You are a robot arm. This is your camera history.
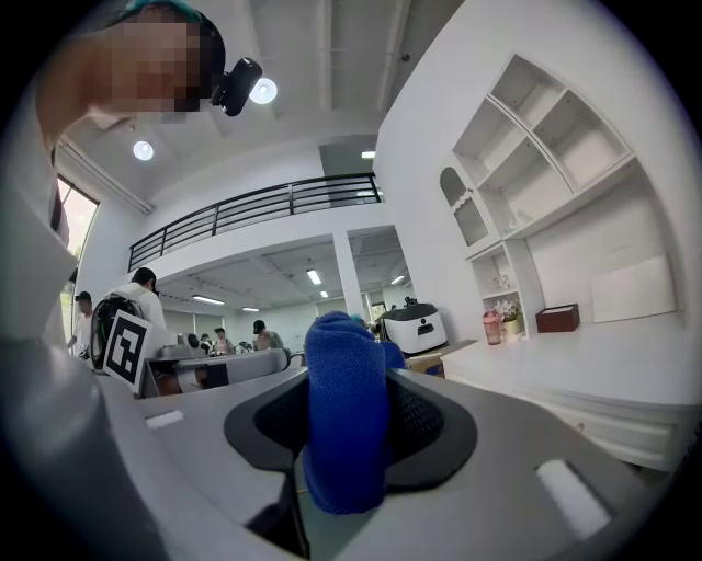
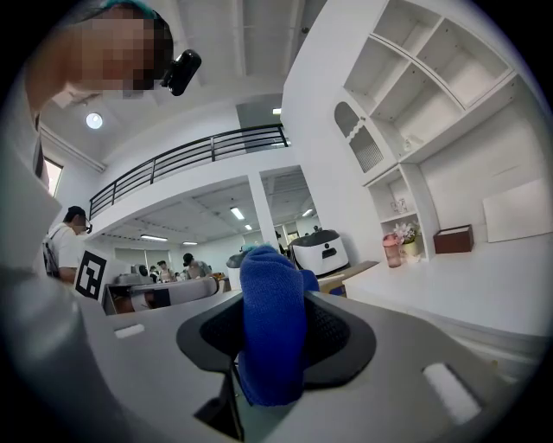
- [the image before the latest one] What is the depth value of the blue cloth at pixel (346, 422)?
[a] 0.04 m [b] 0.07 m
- b
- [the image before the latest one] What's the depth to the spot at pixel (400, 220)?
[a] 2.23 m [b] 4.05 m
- a
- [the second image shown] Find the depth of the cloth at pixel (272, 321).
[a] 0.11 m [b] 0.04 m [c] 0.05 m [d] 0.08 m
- d
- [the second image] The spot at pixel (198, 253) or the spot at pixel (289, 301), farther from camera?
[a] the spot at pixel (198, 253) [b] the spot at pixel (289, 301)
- a
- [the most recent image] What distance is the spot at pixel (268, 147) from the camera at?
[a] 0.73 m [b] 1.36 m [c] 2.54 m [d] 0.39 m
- c
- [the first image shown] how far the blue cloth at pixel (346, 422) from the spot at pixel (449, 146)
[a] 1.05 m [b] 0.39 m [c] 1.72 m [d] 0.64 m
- c
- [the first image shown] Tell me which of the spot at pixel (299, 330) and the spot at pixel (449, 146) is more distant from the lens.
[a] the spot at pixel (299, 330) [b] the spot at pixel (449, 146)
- a
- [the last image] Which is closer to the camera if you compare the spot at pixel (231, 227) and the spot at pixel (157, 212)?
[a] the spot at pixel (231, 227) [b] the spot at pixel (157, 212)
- b
